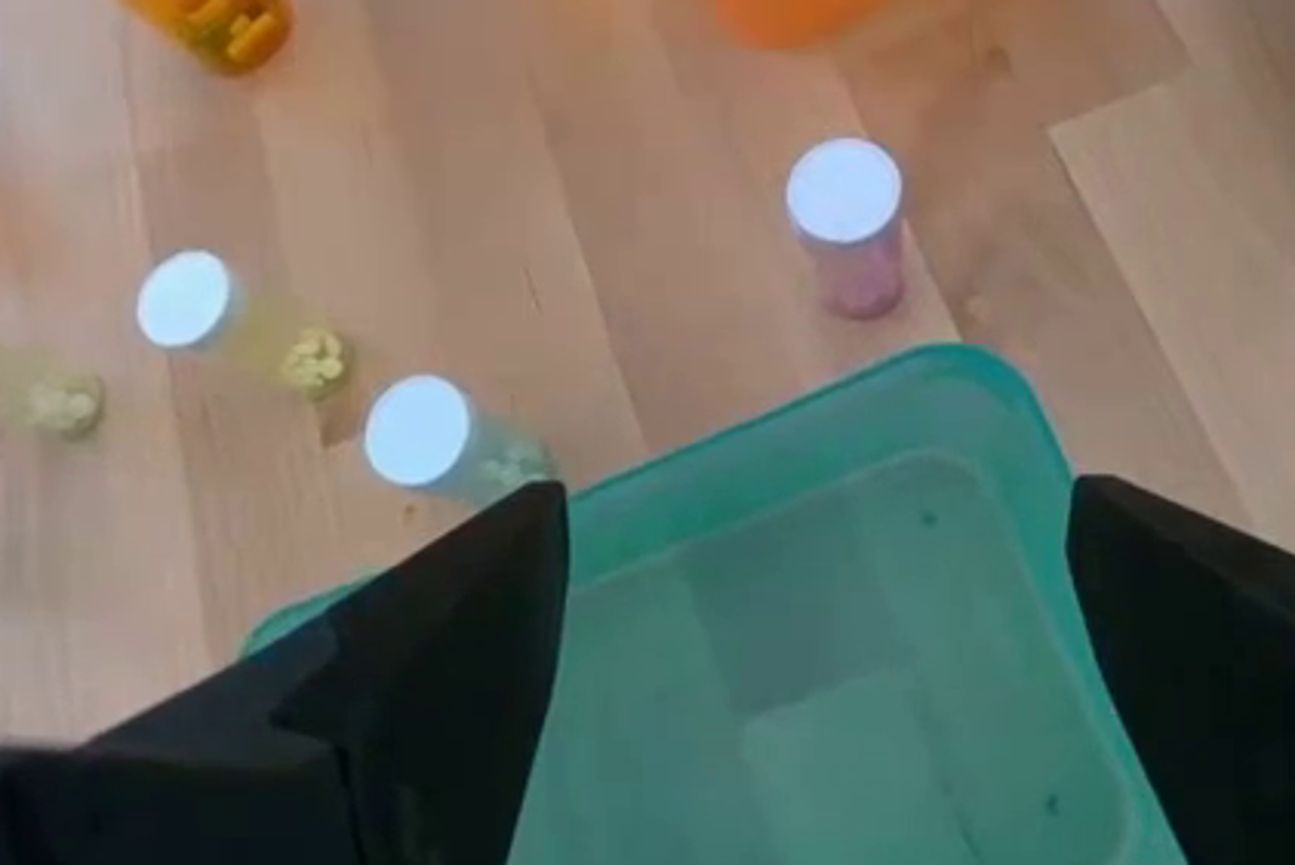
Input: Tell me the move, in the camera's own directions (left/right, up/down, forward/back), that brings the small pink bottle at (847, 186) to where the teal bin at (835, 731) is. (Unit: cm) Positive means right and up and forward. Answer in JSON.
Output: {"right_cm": 0, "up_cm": -13, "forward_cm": 2}
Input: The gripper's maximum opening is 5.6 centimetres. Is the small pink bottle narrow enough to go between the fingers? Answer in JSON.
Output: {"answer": true}
